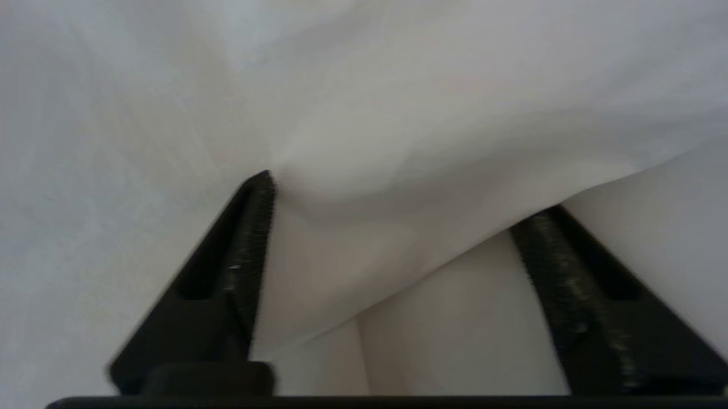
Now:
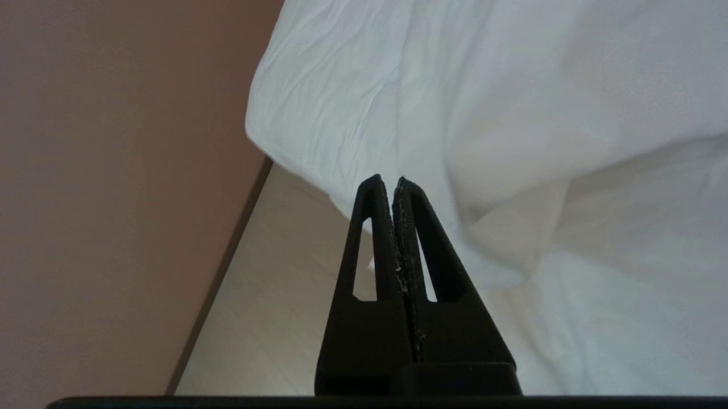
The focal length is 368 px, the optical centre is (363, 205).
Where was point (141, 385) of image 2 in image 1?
out of view
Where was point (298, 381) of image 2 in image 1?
out of view
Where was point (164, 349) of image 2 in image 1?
out of view
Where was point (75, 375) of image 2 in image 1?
out of view
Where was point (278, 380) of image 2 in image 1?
out of view
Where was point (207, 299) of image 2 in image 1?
out of view
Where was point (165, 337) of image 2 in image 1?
out of view
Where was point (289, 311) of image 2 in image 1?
out of view
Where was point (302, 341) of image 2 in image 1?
out of view
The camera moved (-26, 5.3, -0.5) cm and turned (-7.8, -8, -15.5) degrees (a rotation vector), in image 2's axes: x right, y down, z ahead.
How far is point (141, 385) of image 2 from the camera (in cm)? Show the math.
Same point in image 1: out of view, so can't triangulate
Depth ~ 163.9 cm
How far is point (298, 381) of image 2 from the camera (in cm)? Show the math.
Same point in image 1: out of view, so can't triangulate
Depth ~ 122.2 cm
